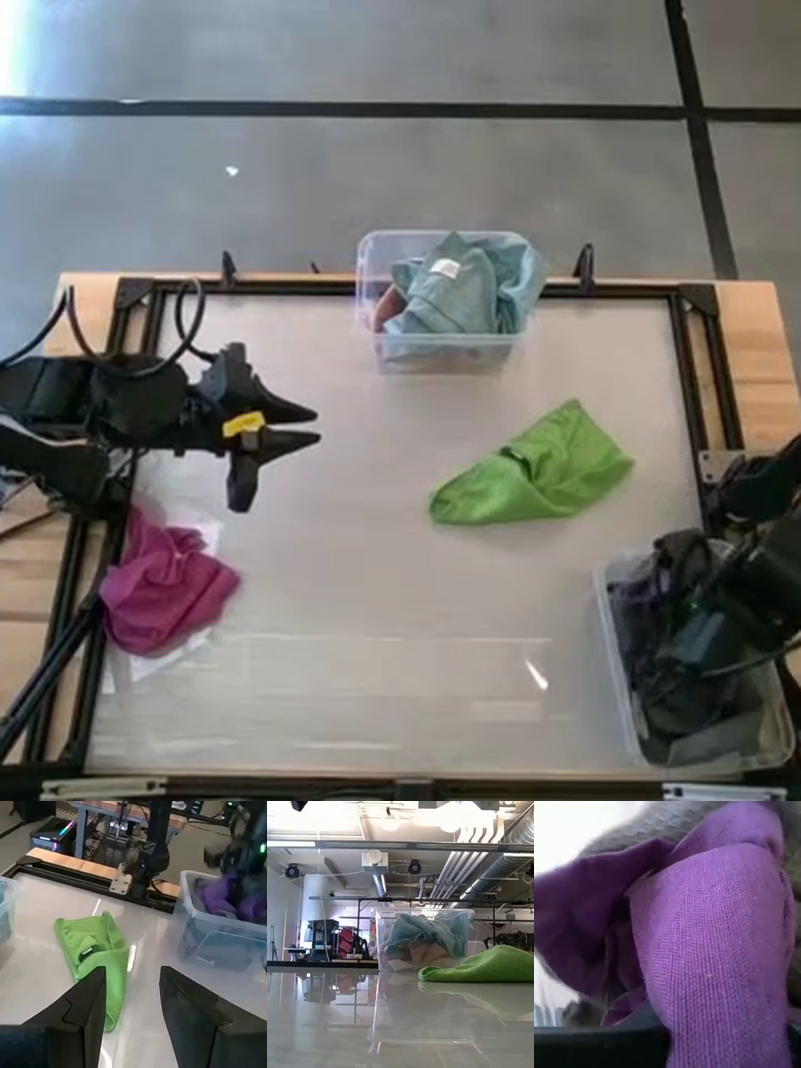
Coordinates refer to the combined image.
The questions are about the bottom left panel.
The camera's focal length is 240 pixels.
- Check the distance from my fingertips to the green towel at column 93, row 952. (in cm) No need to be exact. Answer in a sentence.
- From the end effector fingertips to the green towel at column 93, row 952 it is 38 centimetres.
